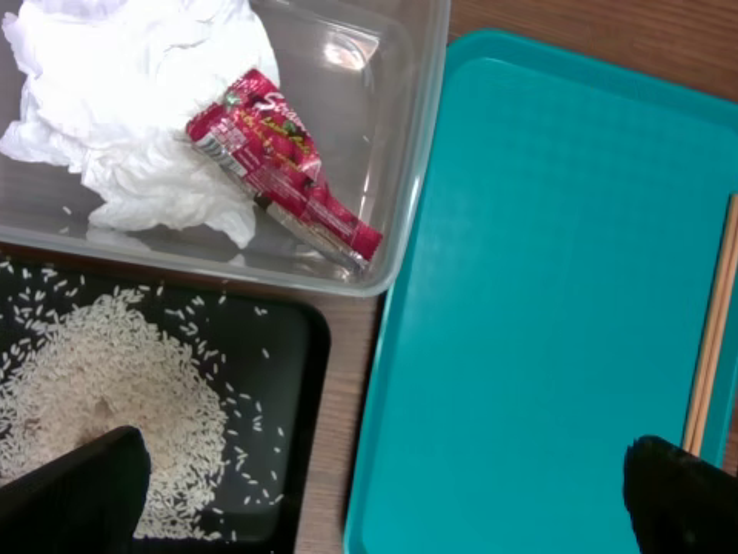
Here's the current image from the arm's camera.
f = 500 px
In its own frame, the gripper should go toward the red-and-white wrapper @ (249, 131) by 8.1 cm to the left and 2.1 cm up.
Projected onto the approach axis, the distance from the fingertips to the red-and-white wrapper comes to 23.0 cm.
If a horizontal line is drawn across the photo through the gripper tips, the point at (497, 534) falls below it.
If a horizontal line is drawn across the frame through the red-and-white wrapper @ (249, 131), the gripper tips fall below it.
